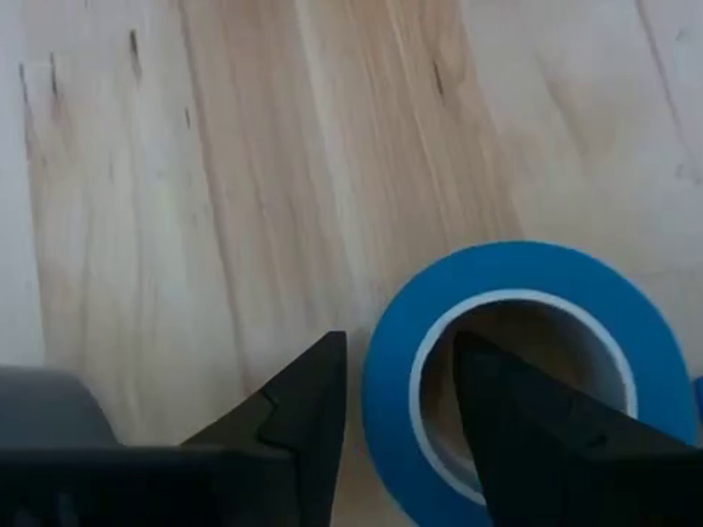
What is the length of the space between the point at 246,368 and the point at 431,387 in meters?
0.05

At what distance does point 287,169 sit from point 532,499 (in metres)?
0.10

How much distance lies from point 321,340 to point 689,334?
8.6 cm

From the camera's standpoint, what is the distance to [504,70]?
124 millimetres

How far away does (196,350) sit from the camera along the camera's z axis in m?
0.12

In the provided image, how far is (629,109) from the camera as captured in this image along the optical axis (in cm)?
11.8

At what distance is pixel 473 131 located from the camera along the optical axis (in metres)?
0.12

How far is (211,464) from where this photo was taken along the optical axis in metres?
0.04

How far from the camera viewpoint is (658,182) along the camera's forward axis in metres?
0.12

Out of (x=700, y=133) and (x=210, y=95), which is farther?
(x=210, y=95)

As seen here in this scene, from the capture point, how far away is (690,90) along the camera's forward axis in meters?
0.12

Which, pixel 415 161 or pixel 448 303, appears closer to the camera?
pixel 448 303

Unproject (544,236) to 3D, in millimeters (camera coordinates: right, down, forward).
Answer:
(48, -7, 117)

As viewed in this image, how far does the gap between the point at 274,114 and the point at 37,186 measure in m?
0.07

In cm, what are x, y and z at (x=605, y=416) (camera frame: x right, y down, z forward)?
(3.6, 2.2, 6.6)

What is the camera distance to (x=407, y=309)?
0.10m

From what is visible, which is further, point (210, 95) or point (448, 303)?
point (210, 95)

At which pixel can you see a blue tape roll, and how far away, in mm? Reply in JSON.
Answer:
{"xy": [533, 286], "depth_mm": 96}
